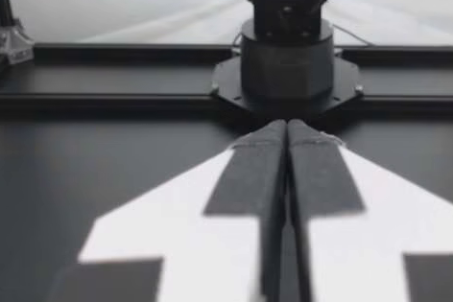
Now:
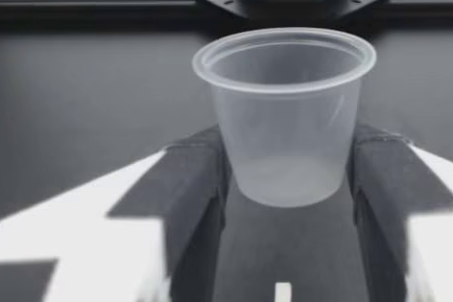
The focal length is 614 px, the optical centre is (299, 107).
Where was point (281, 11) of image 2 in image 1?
[279, 106]
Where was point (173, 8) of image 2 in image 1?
[193, 102]
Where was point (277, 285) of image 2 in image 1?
out of view
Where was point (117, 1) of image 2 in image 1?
[148, 96]
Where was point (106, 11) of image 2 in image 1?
[139, 103]
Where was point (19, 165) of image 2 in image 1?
[85, 224]
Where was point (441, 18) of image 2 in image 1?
[403, 112]
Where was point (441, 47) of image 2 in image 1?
[402, 136]
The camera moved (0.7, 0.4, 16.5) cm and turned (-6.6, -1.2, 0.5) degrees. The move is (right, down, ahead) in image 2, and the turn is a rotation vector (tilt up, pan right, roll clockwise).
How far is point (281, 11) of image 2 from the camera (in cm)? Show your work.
Same point in image 1: (279, 106)
Lens distortion: small
Without the rotation = (279, 106) rotated by (6.6, 1.2, -0.5) degrees = (291, 35)
Parallax in y = 35 − 11 = 24 px
Pixels from centre = 35 − 107 = -72 px
Depth = (focal length × move down − pixels from centre × move ahead) / parallax = (614 × 0.4 − (-72) × 16.5) / 24 = (245.6 − (-1188)) / 24 = 1433.6 / 24 = 59.7 cm
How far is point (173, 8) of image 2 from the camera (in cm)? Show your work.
Same point in image 1: (193, 102)
Lens distortion: small
Without the rotation = (193, 102) rotated by (6.6, 1.2, -0.5) degrees = (205, 32)
Parallax in x = 205 − 173 = 32 px
Pixels from centre = 205 − 299 = -94 px
Depth = (focal length × move right − pixels from centre × move ahead) / parallax = (614 × 0.7 − (-94) × 16.5) / 32 = (429.8 − (-1551)) / 32 = 1980.8 / 32 = 61.9 cm
